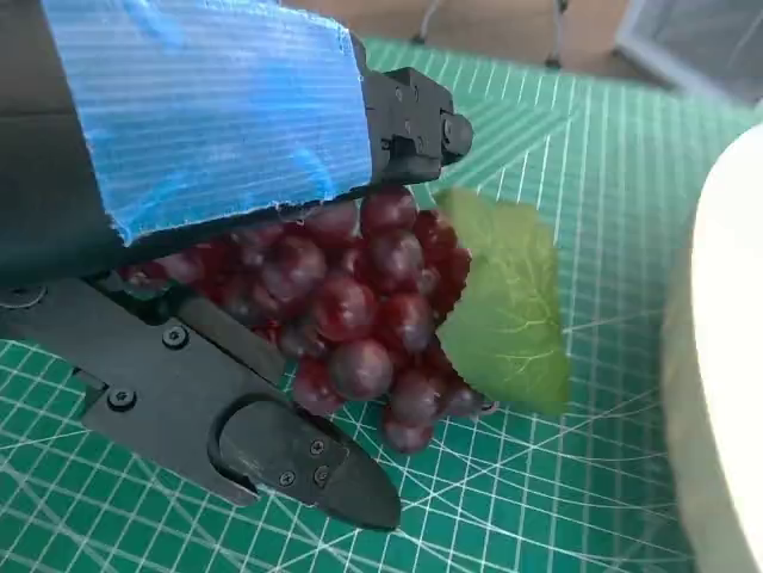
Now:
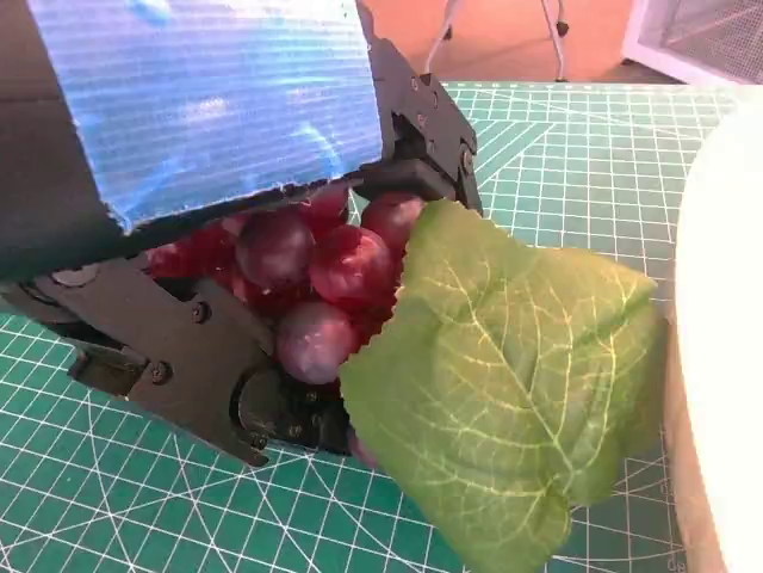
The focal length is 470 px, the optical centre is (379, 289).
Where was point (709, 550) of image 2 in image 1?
[702, 423]
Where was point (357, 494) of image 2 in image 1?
hidden
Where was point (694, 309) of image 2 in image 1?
[707, 279]
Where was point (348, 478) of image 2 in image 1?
hidden
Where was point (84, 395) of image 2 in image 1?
hidden
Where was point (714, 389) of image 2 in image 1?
[716, 330]
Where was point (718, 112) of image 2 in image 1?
[713, 125]
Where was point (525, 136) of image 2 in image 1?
[552, 123]
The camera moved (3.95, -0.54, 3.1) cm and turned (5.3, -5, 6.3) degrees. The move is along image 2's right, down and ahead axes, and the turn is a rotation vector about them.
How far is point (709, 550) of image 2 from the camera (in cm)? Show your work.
Same point in image 1: (702, 423)
Lens distortion: small
With the camera's turn undone = (702, 423) rotated by (-5.3, 5, -6.3) degrees = (794, 440)
Disparity in y = 440 - 550 = -110 px
Pixels from centre = 440 - 289 = 151 px
Depth = (focal length * move down - pixels from centre * move ahead) / disparity = (470 * (-0.54) - 151 * 3.1) / (-110) = (-253.8 - 468.1) / (-110) = -721.9 / (-110) = 6.6 cm
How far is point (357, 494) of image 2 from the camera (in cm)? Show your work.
Same point in image 1: hidden, so can't triangulate
Depth by eye ≈ 12.8 cm
